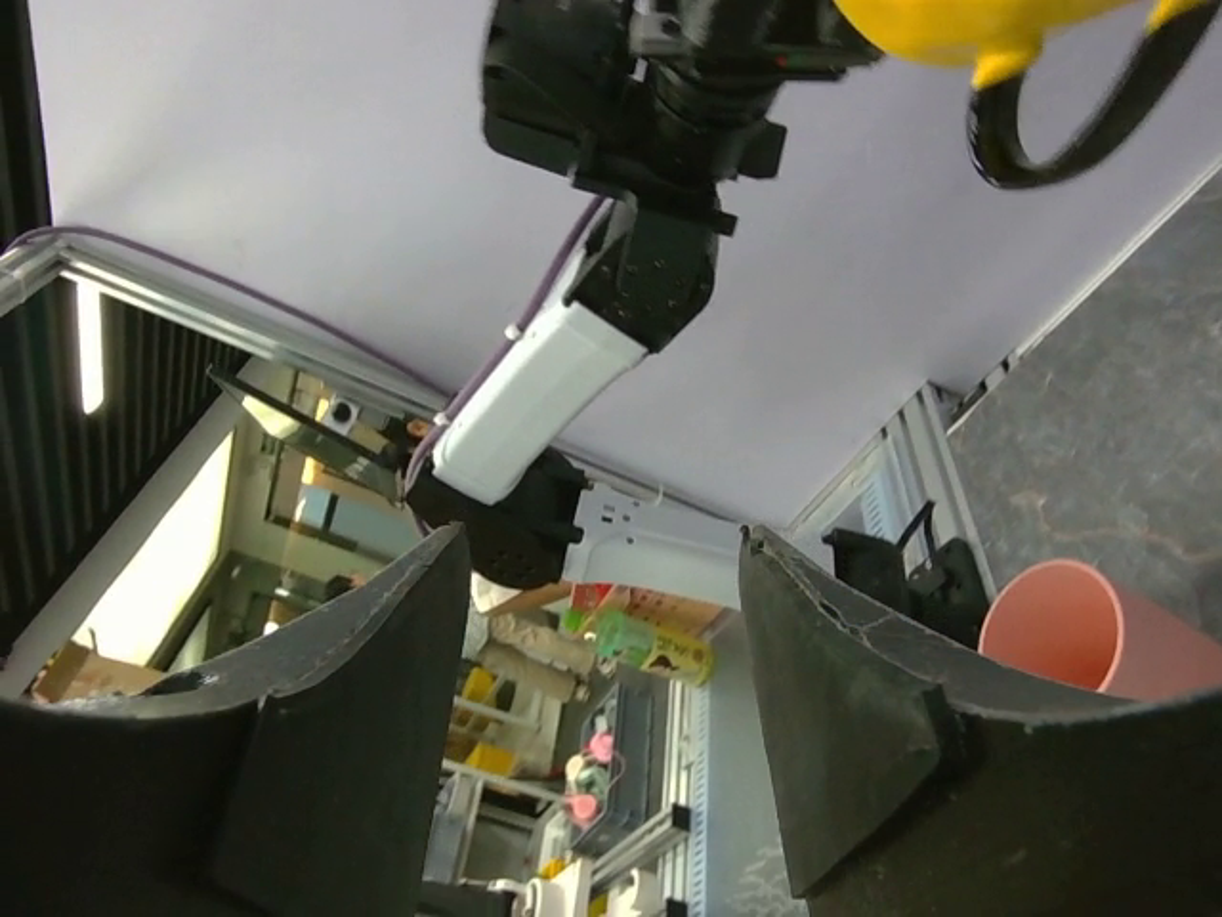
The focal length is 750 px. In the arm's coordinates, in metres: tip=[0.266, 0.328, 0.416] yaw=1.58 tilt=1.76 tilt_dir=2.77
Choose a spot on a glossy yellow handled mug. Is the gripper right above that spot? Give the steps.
Glossy yellow handled mug: pixel (995, 37)
Going straight down, the gripper lands: right of the picture
Offset right in the picture ≈ 0.129 m (as if seen from straight overhead; perspective puts the point's pixel left of the landing spot)
Offset up in the picture ≈ 0.086 m
Picture right, in the arm's axes = (cos(yaw), sin(yaw)) = (cos(1.58), sin(1.58)) = (-0.009, 1.000)
Picture up, in the arm's axes = (-sin(yaw), cos(yaw)) = (-1.000, -0.009)
Move = offset right × picture right + offset up × picture up = 0.129 × (-0.009, 1.000) + 0.086 × (-1.000, -0.009) = (-0.087, 0.128) m
Target = tip + move = (0.266, 0.328) + (-0.087, 0.128) = (0.179, 0.456) m
Length of the move = √((-0.087)² + 0.128²) = 0.155 m
Lined up (within 0.02 m)? 0.155 ≥ 0.02, so no
